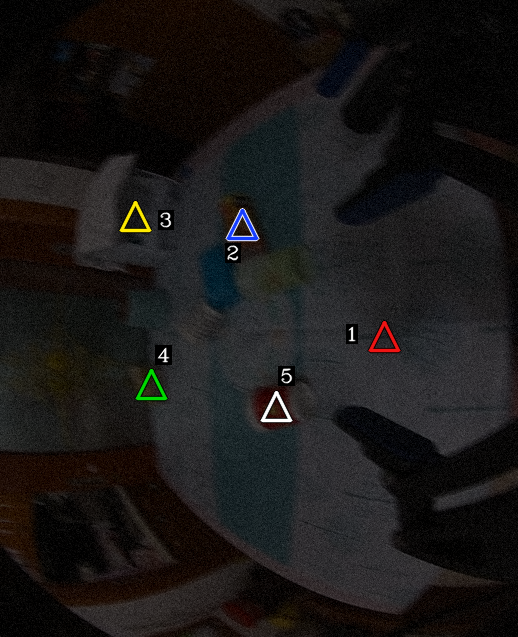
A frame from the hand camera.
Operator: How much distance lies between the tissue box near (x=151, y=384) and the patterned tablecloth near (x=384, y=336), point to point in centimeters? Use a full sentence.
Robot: The actual distance between the tissue box near (x=151, y=384) and the patterned tablecloth near (x=384, y=336) is close to 61.1cm.
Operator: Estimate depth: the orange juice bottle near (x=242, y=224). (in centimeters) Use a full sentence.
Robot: From the lens, the orange juice bottle near (x=242, y=224) is about 38.5cm away.
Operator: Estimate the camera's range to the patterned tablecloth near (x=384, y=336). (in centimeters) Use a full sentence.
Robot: Seen from the camera, the patterned tablecloth near (x=384, y=336) lies at a depth of 26.3cm.
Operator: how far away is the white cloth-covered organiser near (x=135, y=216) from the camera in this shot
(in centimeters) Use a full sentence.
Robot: The white cloth-covered organiser near (x=135, y=216) lies at roughly 57.1cm from the camera.
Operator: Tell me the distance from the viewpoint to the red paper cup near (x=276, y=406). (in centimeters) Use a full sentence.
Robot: The camera sees the red paper cup near (x=276, y=406) at a depth of 30.2cm.
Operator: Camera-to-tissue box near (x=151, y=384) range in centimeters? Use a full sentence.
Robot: The photo places the tissue box near (x=151, y=384) at a depth of 63.9cm.
